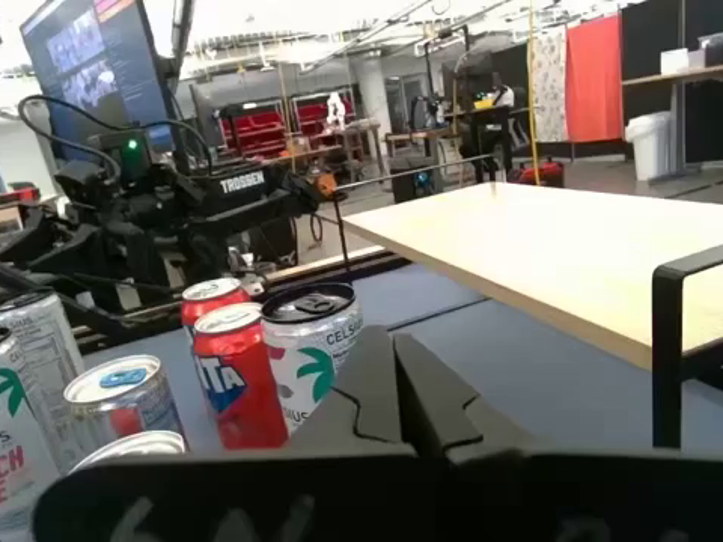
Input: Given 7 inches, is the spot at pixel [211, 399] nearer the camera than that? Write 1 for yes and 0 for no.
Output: 0
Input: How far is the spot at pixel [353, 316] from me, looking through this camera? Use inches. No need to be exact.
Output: 10
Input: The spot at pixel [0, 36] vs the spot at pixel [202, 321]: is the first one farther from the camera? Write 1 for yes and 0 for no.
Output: 1
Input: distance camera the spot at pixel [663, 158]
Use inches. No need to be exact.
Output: 188
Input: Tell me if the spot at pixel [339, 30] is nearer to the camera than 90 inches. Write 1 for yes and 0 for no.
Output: 0
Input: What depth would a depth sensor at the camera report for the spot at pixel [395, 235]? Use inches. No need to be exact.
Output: 17
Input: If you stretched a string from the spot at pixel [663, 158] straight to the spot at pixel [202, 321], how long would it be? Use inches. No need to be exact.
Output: 215
